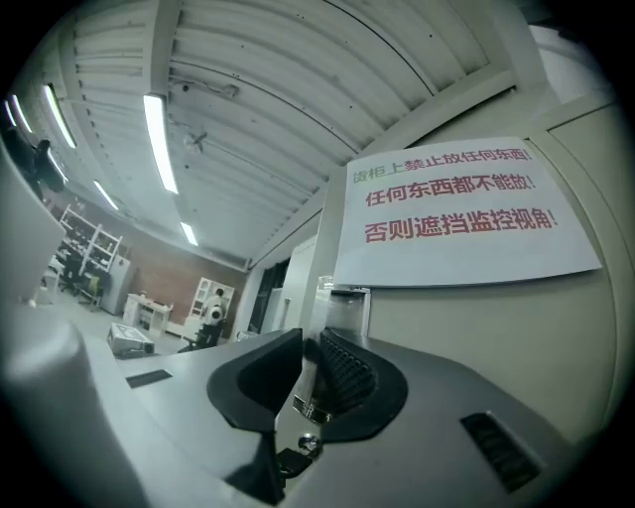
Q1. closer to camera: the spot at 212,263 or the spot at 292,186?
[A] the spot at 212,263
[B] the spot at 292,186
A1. [B] the spot at 292,186

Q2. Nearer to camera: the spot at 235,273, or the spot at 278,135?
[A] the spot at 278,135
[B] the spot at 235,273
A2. [A] the spot at 278,135

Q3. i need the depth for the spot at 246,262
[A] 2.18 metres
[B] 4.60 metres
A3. [B] 4.60 metres

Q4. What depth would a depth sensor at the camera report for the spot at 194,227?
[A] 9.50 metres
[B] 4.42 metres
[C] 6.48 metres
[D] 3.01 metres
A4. [D] 3.01 metres

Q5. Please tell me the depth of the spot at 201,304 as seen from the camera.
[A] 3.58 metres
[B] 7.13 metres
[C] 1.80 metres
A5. [A] 3.58 metres

